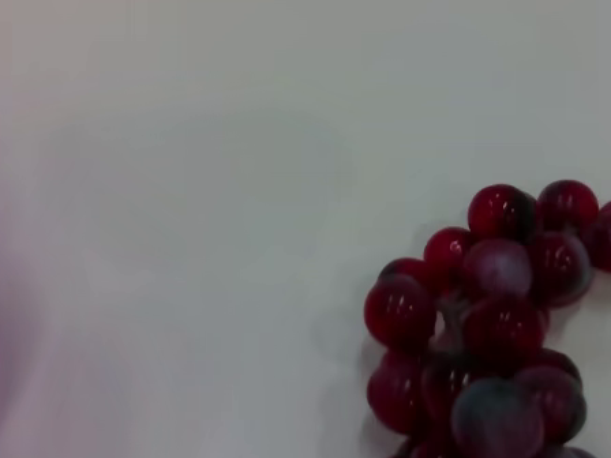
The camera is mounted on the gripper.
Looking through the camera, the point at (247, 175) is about 281mm away.
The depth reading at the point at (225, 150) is 288mm.
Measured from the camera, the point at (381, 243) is 266mm away.
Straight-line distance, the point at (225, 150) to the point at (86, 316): 79mm.
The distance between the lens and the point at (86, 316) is 243mm.
